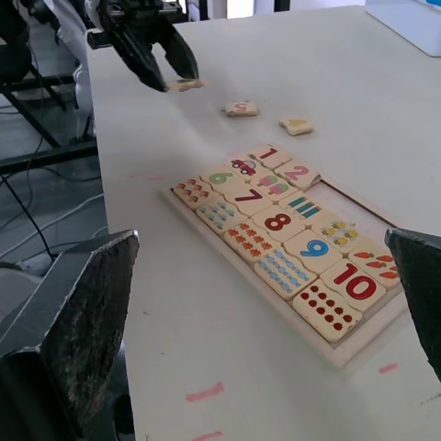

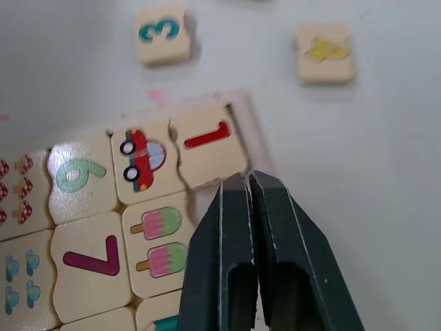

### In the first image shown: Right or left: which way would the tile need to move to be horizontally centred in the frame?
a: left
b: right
a: left

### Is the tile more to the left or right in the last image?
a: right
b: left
b: left

